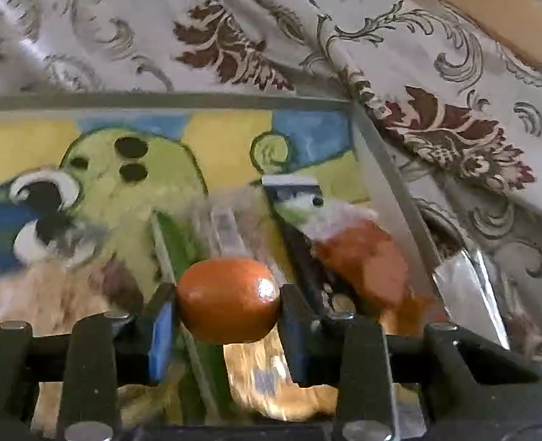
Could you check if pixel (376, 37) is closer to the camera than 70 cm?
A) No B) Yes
B
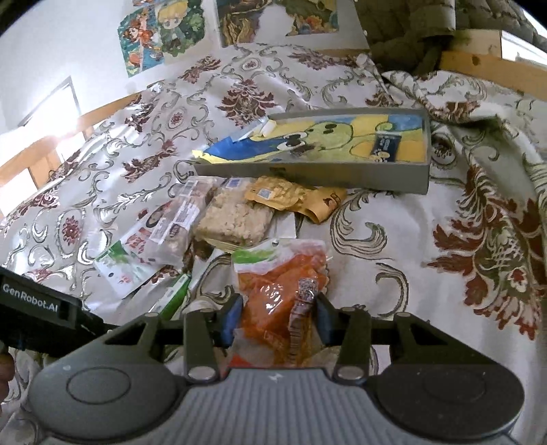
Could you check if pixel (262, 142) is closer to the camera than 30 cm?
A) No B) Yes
A
